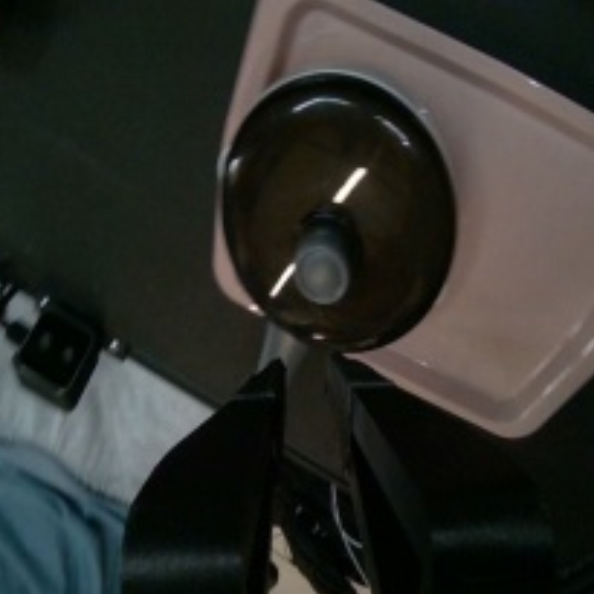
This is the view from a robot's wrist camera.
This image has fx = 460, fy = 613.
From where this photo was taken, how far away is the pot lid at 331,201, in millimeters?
209 mm
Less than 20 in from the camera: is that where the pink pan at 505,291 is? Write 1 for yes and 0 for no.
1
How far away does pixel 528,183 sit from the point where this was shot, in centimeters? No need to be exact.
23 cm
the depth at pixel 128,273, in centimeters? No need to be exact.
33 cm
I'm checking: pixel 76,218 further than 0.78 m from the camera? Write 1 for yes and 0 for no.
0
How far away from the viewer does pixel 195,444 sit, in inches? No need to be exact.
4 in
